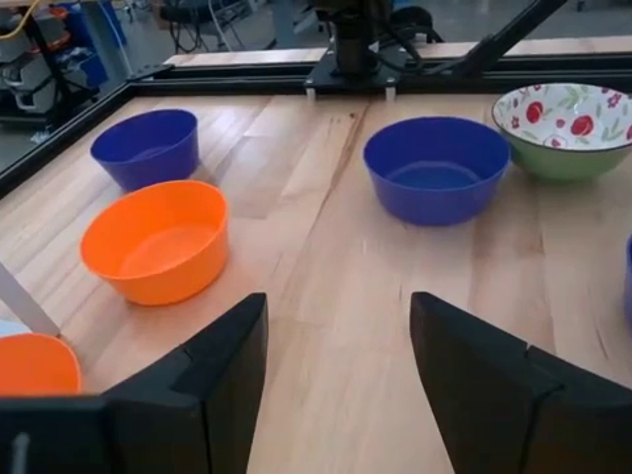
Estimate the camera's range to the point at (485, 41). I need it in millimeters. About 515 millimeters
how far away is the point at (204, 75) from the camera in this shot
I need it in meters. About 0.702 meters
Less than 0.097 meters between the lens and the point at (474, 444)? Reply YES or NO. YES
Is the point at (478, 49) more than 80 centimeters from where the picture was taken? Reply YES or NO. NO
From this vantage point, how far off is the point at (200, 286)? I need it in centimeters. About 33.3 centimeters
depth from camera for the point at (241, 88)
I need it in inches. About 25.0 inches
